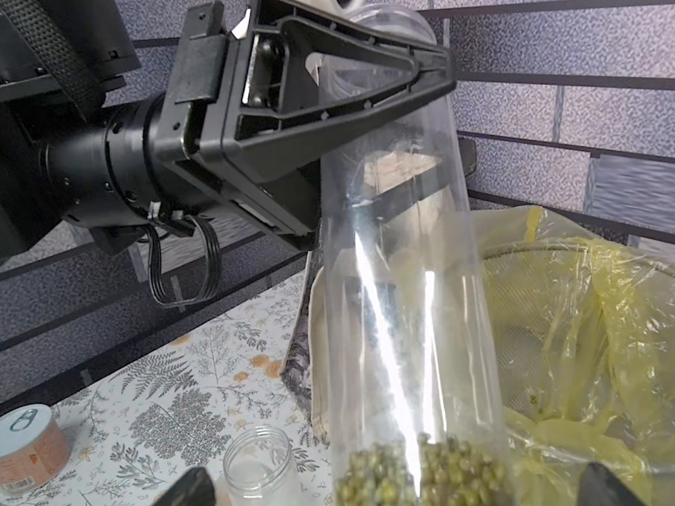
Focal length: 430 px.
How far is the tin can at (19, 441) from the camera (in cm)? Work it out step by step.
Actual size ≈ 9.7 cm
Edge pixels: (1, 416), (48, 481)
Size in pixels = sqrt((48 - 1)^2 + (481 - 416)^2) = 80 px
Distance from the camera = focal length * actual size / size in pixels = 430 * 9.7 / 80 = 52.1 cm
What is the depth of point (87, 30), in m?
0.183
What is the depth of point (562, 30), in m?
0.575
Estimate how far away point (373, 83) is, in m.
0.177
